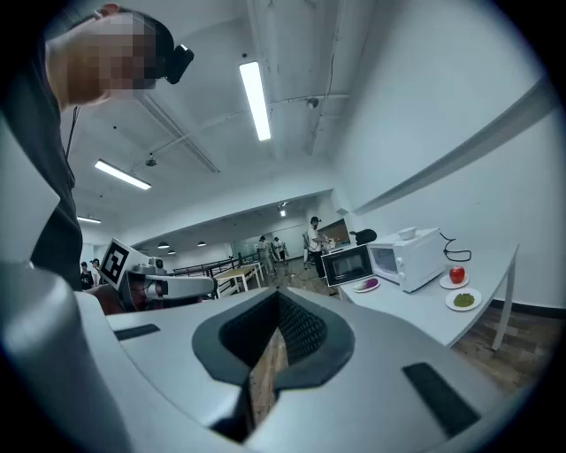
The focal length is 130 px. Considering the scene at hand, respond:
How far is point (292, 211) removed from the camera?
5.17 meters

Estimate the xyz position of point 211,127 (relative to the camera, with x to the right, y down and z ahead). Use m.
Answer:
(-1.243, -1.733, 1.950)

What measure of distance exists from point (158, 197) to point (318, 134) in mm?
4868

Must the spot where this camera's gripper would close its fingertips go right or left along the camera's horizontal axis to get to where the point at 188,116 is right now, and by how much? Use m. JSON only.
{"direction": "left", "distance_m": 1.395}

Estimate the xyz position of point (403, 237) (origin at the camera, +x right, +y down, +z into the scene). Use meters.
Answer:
(0.625, 0.070, 0.538)

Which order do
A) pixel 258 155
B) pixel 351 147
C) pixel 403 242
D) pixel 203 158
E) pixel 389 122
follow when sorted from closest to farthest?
pixel 403 242 → pixel 389 122 → pixel 351 147 → pixel 203 158 → pixel 258 155

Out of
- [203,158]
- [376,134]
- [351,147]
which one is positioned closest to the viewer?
[376,134]

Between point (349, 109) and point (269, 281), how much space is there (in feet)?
16.86

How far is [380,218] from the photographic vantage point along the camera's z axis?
2.11 meters

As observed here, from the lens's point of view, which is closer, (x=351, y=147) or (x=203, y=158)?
(x=351, y=147)

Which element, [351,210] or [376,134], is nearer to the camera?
[376,134]

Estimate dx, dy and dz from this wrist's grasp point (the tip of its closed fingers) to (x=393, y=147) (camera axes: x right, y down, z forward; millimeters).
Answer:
(1399, -995, 1111)

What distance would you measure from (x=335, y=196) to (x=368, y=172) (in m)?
1.29

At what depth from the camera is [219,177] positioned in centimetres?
333.1

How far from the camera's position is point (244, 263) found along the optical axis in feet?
16.09

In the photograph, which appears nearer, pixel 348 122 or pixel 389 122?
pixel 389 122

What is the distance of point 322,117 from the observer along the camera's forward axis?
1.96m

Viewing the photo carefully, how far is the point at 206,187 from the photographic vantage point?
10.887ft

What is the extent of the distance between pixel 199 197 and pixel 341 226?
13.537 feet

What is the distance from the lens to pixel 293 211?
516.4cm

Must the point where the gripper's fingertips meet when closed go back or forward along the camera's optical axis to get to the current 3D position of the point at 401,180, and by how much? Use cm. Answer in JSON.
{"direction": "forward", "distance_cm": 119.5}

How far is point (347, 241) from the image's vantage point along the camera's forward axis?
3630 mm

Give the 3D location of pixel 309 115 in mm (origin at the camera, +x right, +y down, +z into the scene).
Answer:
(538, -2061, 2106)

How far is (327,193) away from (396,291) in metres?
3.26

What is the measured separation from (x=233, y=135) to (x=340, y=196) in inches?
108.20

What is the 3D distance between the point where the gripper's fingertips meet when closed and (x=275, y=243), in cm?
518.0

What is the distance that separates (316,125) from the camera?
2.21 metres
